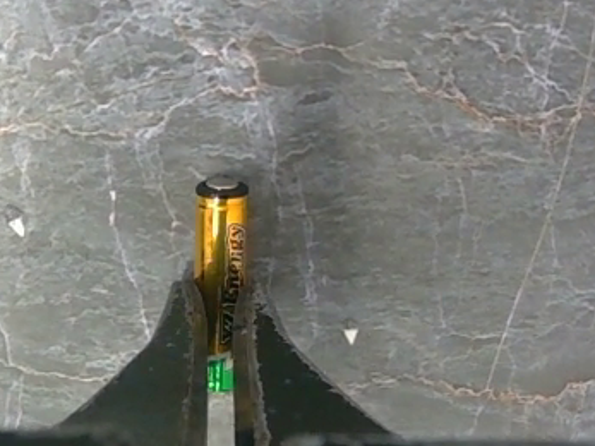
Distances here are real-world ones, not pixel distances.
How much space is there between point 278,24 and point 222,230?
0.039m

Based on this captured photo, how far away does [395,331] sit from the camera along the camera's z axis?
160mm

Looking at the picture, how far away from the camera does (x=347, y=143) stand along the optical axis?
14.5 cm

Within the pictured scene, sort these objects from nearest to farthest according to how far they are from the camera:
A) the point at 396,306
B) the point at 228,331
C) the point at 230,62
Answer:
the point at 228,331
the point at 230,62
the point at 396,306

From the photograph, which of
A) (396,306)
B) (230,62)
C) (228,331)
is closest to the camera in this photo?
(228,331)

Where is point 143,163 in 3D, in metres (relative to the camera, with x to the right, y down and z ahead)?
(-0.030, -0.011, 0.142)

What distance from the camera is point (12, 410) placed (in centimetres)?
15.7

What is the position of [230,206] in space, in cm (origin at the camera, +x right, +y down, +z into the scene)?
(-1.3, -0.3, 13.7)

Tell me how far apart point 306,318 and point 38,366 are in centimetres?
5.8

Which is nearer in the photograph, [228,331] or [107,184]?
[228,331]

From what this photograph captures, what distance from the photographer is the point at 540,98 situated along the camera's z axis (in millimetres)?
145

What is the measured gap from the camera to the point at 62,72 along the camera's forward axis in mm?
135

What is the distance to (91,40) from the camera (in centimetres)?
13.3

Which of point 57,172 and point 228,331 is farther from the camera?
point 57,172

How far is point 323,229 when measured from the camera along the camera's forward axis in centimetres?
15.0

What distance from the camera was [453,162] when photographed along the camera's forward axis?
14.8 cm

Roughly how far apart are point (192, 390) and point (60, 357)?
0.073 meters

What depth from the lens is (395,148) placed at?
0.146 m

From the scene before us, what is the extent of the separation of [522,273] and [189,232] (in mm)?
69

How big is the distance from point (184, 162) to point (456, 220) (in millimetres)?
56

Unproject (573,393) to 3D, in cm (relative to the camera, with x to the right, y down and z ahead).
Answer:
(6.0, 3.7, 16.9)

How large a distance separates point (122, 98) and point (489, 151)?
0.072 meters

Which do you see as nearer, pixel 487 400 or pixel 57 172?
pixel 57 172
